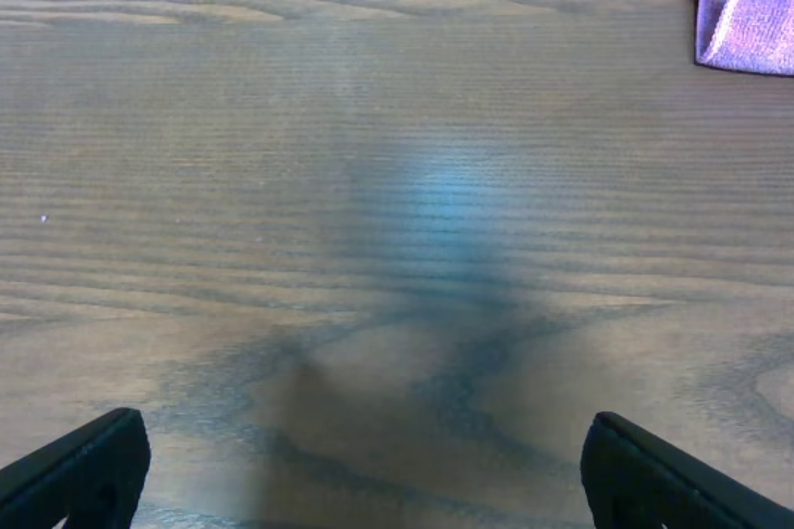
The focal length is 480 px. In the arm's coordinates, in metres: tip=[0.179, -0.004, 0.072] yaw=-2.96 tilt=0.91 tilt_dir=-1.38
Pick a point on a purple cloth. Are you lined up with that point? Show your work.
Purple cloth: pixel (760, 36)
Spot straight below the gripper: (361, 463)
Error right in the image ≈ 0.203 m
Error up in the image ≈ 0.201 m
Image right, in the arm's axes = (cos(yaw), sin(yaw)) = (cos(-2.96), sin(-2.96)) = (-0.984, -0.181)
Image up, in the arm's axes = (-sin(yaw), cos(yaw)) = (0.181, -0.984)
Move = error right * image right + error up * image up = 0.203 * (-0.984, -0.181) + 0.201 * (0.181, -0.984) = (-0.163, -0.235) m
Goal = tip + move = (0.179, -0.004) + (-0.163, -0.235) = (0.016, -0.239) m
Distance to move = sqrt((-0.163)^2 + (-0.235)^2) = 0.286 m
Lined up (within 0.02 m)? 0.286 >= 0.02, so no
